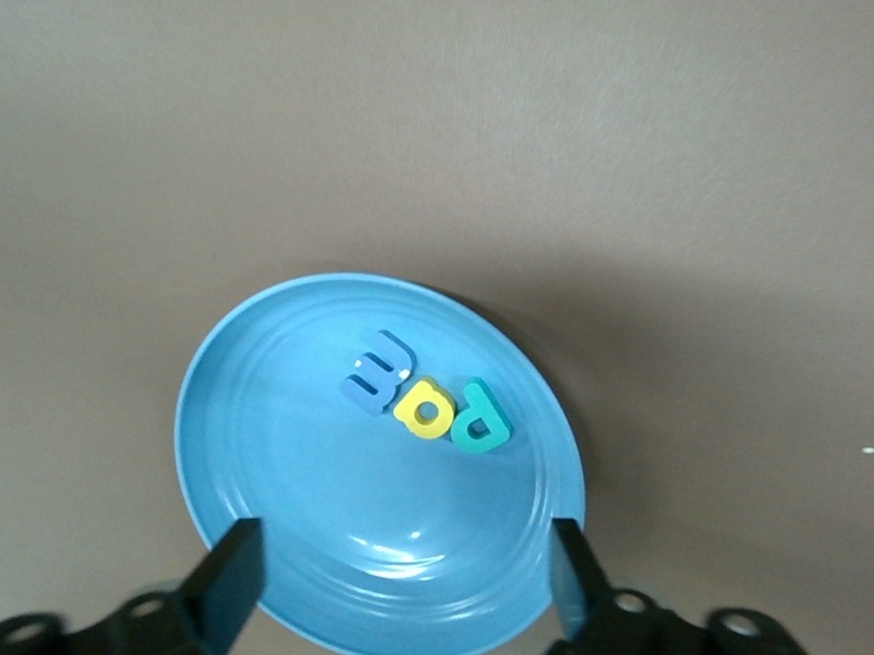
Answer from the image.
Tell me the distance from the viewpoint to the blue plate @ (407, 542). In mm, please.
268 mm
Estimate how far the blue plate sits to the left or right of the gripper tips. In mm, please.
Left 7 mm
